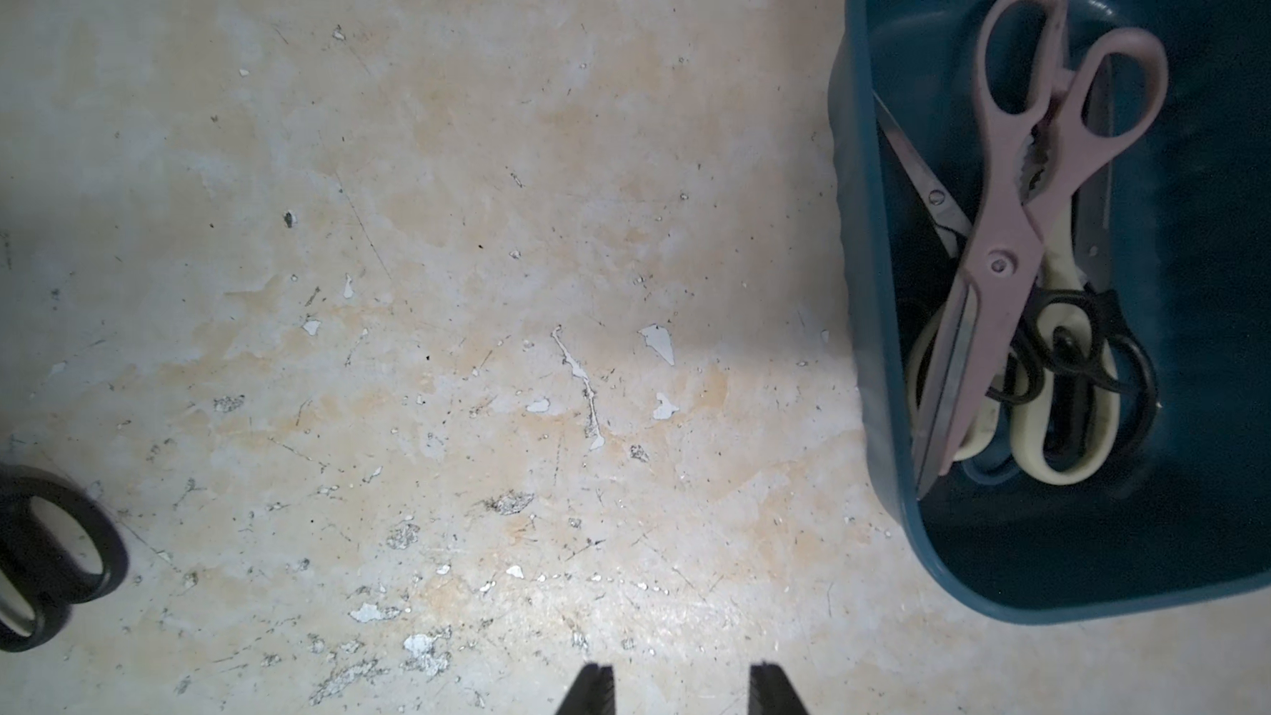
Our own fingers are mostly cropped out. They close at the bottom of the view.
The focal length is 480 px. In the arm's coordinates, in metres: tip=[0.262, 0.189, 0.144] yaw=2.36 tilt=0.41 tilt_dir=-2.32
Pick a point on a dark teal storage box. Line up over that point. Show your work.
Dark teal storage box: at (1192, 525)
Going straight down, the gripper lands at: (677, 515)
Error right in the picture ~ 0.208 m
Error up in the picture ~ 0.006 m (measured in the arm's xy plane; from this camera angle, the point appears below the landing spot)
Picture right, in the arm's axes = (cos(yaw), sin(yaw)) = (cos(2.36), sin(2.36)) = (-0.710, 0.704)
Picture up, in the arm's axes = (-sin(yaw), cos(yaw)) = (-0.704, -0.710)
Move = error right * picture right + error up * picture up = 0.208 * (-0.710, 0.704) + 0.006 * (-0.704, -0.710) = (-0.152, 0.142) m
Goal = tip + move = (0.262, 0.189) + (-0.152, 0.142) = (0.110, 0.331) m
Distance to move = sqrt((-0.152)**2 + 0.142**2) = 0.208 m
Lined up to begin with (within 0.02 m)? 0.208 >= 0.02, so no
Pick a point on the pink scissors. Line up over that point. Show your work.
Pink scissors: at (1002, 257)
Going straight down, the gripper lands at: (677, 515)
Error right in the picture ~ 0.122 m
Error up in the picture ~ 0.103 m
Picture right, in the arm's axes = (cos(yaw), sin(yaw)) = (cos(2.36), sin(2.36)) = (-0.710, 0.704)
Picture up, in the arm's axes = (-sin(yaw), cos(yaw)) = (-0.704, -0.710)
Move = error right * picture right + error up * picture up = 0.122 * (-0.710, 0.704) + 0.103 * (-0.704, -0.710) = (-0.159, 0.013) m
Goal = tip + move = (0.262, 0.189) + (-0.159, 0.013) = (0.103, 0.202) m
Distance to move = sqrt((-0.159)**2 + 0.013**2) = 0.160 m
Lined up to begin with (within 0.02 m)? 0.160 >= 0.02, so no
